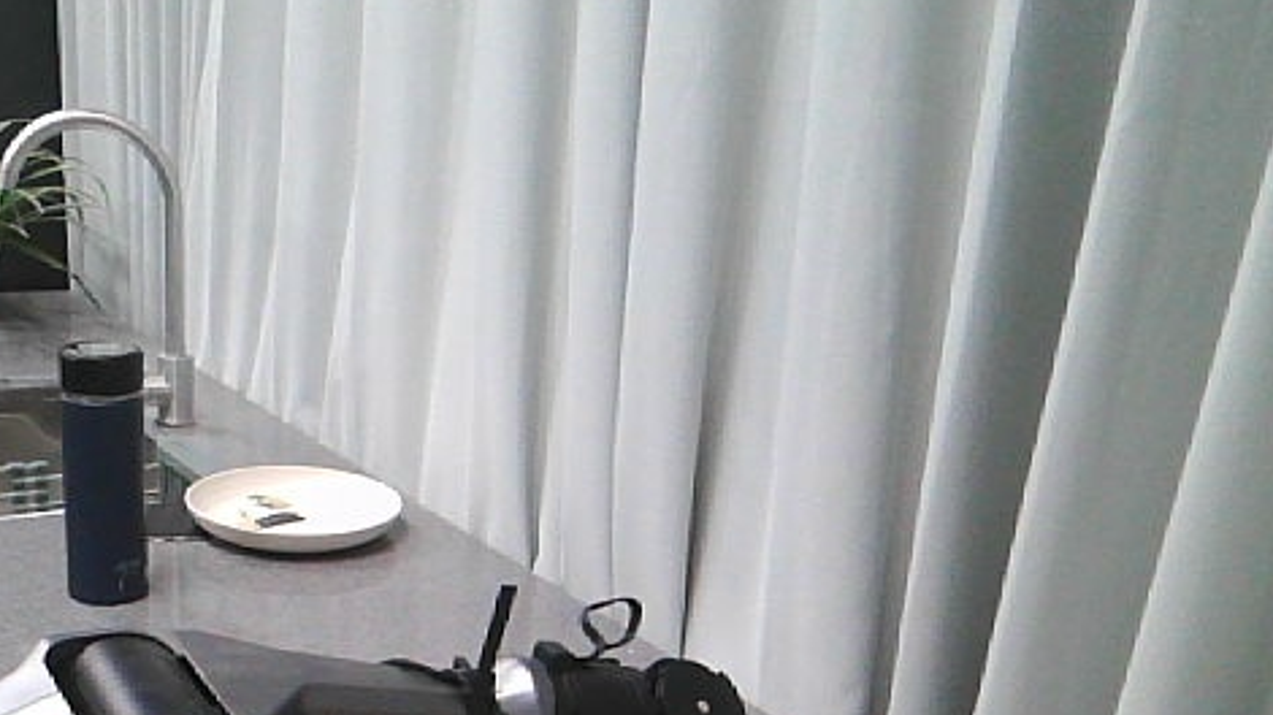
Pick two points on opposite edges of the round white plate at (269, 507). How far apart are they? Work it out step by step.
Actual size ≈ 21.2 cm
Edge pixels: (190, 509), (399, 509)
Apparent size = 399 - 190 = 209 px
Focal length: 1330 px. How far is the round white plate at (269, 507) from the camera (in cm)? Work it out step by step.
Depth = focal length * actual size / apparent size = 1330 * 21.2 / 209 = 134.9 cm
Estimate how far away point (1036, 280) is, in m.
0.84
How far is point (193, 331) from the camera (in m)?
2.04
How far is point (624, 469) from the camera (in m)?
1.14
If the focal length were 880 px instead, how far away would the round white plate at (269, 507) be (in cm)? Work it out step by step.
Depth = focal length * actual size / apparent size = 880 * 21.2 / 209 = 89.3 cm
